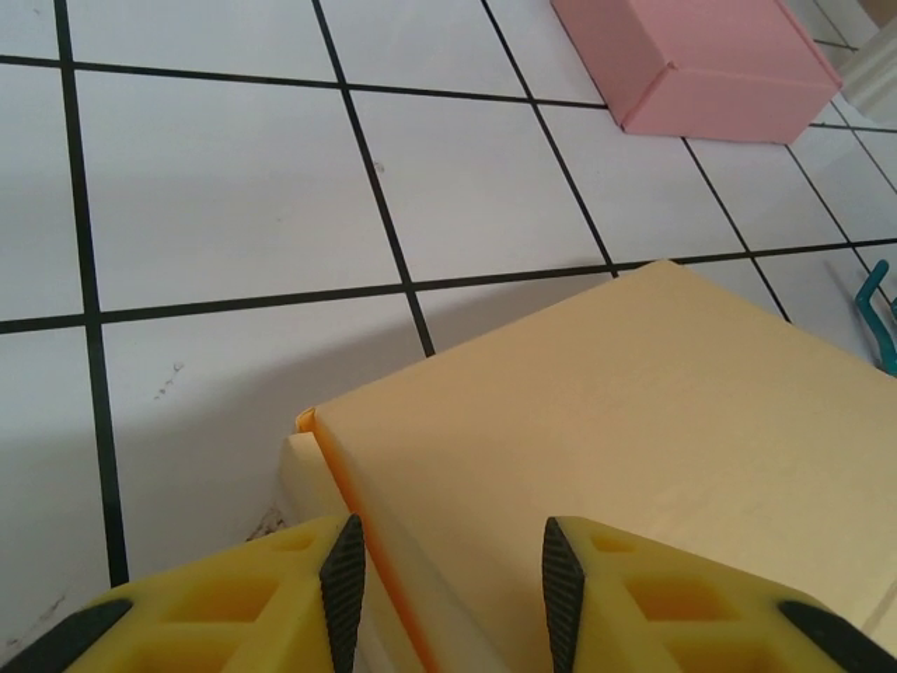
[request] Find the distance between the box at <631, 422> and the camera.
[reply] 5.5 inches
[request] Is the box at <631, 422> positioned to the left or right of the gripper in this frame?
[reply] Right
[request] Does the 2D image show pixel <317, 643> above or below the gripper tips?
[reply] Below
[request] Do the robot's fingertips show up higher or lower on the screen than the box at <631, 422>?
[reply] Lower
